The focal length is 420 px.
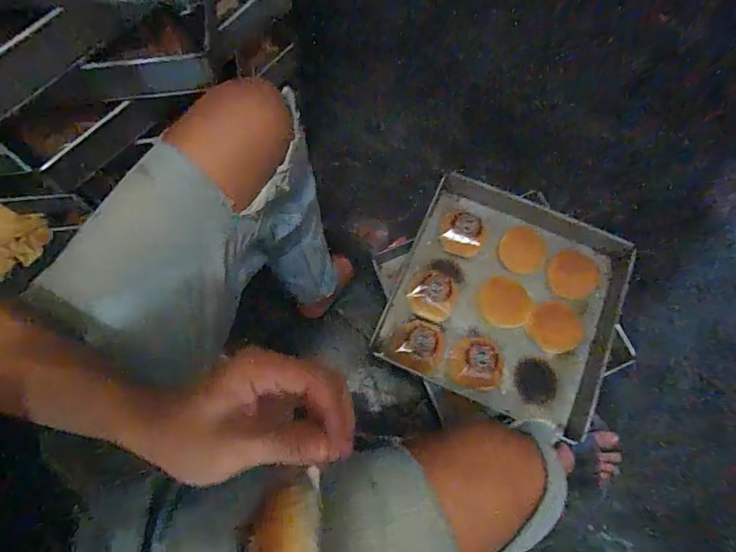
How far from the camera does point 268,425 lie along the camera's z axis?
9.86 inches

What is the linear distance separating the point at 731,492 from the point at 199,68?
3.546ft

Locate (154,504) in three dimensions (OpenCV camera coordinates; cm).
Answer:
(-18.5, 19.8, 36.5)

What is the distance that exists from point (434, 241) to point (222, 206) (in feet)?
1.677

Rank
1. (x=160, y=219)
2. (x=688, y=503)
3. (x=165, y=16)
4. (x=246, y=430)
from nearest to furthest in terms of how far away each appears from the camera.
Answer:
(x=246, y=430) < (x=165, y=16) < (x=160, y=219) < (x=688, y=503)

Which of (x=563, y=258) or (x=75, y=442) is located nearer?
(x=75, y=442)

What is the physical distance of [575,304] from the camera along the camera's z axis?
852 millimetres

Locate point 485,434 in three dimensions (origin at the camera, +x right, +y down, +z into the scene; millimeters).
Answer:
(115, 154, 411)

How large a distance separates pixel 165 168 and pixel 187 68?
115 millimetres

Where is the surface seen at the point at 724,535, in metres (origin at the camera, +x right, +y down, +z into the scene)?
(0.618, 0.449, 0.730)

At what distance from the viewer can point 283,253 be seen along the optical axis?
62.4 centimetres

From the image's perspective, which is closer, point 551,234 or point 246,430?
point 246,430

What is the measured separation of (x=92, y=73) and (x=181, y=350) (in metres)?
0.315

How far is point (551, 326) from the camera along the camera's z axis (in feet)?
2.737

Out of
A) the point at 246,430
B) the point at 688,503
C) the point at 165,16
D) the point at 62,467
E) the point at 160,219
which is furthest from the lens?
the point at 688,503

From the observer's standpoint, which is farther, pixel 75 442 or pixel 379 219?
pixel 379 219

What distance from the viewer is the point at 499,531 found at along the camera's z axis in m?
0.377

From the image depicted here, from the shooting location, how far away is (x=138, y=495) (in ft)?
1.204

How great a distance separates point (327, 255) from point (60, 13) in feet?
1.464

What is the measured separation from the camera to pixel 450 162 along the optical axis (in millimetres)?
859

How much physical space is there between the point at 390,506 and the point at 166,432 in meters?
0.203

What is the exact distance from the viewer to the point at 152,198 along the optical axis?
446 mm

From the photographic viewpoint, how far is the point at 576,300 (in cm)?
85.6
